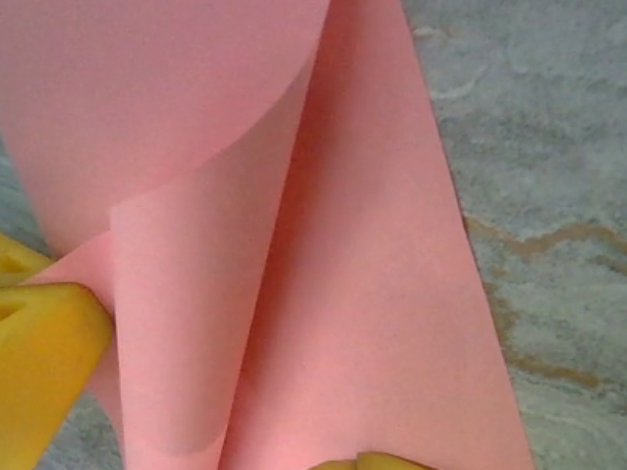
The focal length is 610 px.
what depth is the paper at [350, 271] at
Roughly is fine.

around 8 cm

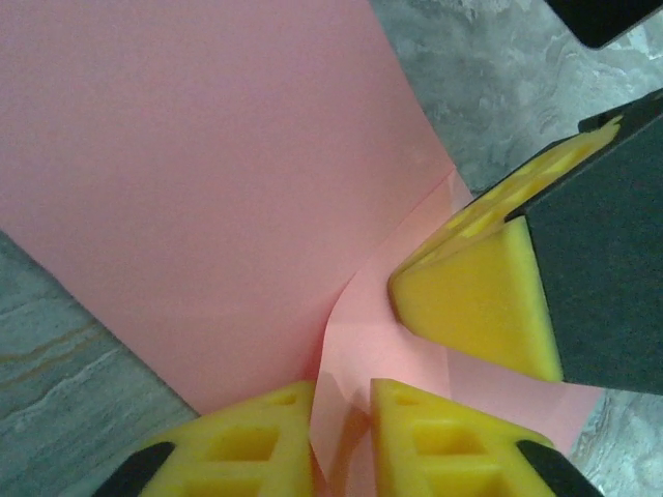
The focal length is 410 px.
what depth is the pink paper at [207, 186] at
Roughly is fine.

around 8 cm

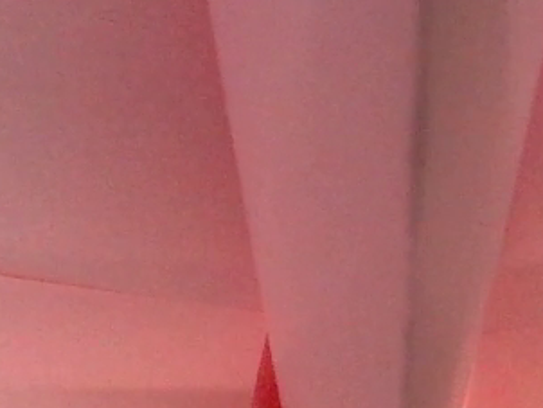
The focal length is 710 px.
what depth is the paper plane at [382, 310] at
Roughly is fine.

around 7 cm

